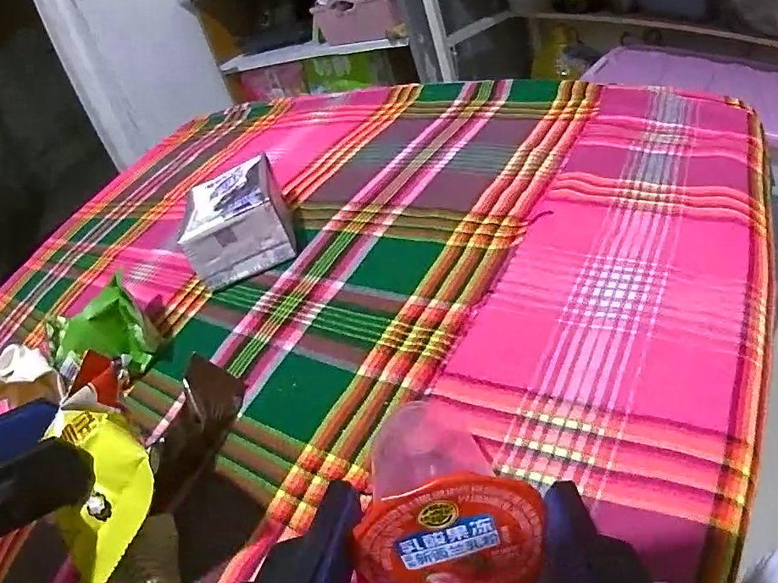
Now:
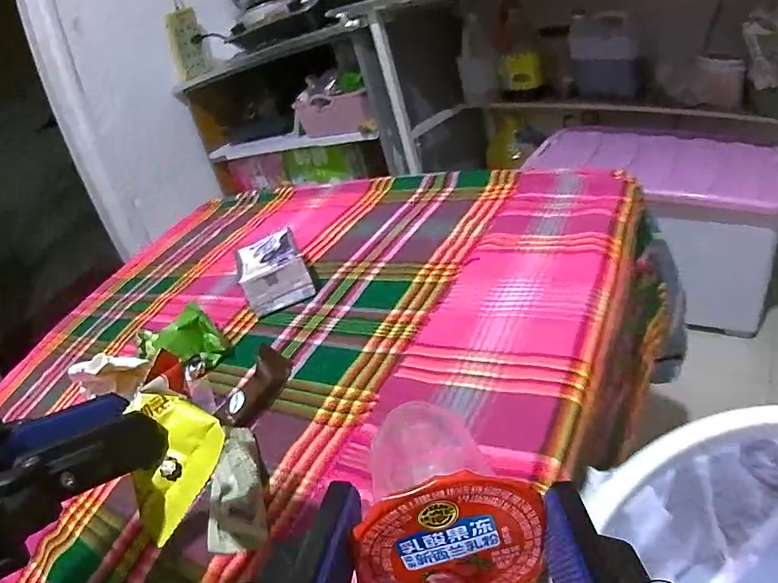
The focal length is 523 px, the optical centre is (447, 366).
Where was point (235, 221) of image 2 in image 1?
[216, 143]
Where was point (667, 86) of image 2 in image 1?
[743, 10]
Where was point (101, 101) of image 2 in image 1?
[98, 16]
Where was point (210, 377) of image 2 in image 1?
[136, 392]
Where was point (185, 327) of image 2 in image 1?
[100, 316]
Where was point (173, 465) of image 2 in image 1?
moved
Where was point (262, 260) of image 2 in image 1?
[217, 206]
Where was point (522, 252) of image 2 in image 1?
[621, 209]
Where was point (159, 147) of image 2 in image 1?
[164, 61]
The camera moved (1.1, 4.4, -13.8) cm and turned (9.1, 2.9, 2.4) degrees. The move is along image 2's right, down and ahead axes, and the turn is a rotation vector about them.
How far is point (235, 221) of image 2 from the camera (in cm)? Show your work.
Match in image 1: (216, 143)
Lens distortion: too large to triangulate
Depth by eye ≈ 58.6 cm
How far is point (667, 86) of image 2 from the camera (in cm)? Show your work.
Match in image 1: (743, 10)
Lens distortion: too large to triangulate
Depth by eye ≈ 97.7 cm
